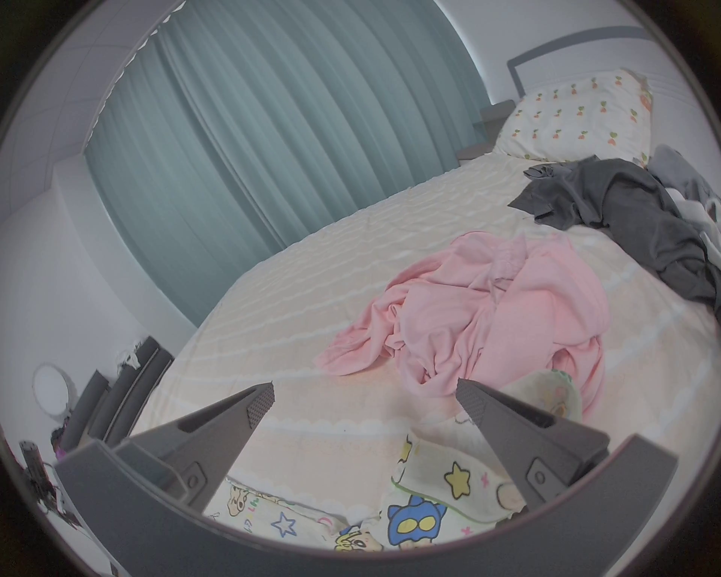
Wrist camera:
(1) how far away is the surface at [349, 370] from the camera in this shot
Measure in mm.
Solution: approx. 217 millimeters
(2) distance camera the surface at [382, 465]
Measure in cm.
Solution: approx. 12.7 centimeters
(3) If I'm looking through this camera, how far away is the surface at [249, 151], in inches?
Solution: approx. 38.0 inches
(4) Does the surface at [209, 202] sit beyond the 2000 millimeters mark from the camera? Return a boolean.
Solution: false
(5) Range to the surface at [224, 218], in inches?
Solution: approx. 46.4 inches
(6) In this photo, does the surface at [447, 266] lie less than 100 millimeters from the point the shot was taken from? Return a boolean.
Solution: false
